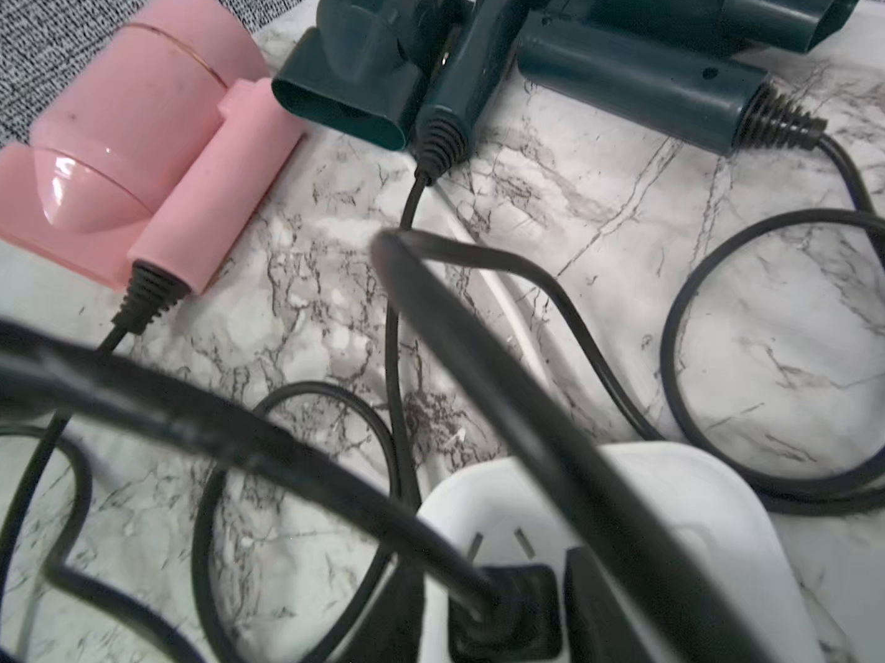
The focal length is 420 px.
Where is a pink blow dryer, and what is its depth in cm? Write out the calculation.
Location: (140, 176)
Edges: (59, 263), (262, 57)
Apparent size = √((262 − 59)² + (263 − 57)²) = 289 px
Physical size ≈ 15.6 cm
Depth = focal length × physical size / apparent size = 420 × 15.6 / 289 = 22.7 cm
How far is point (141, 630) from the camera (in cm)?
14.7
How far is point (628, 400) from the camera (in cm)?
14.9
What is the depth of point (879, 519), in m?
0.12
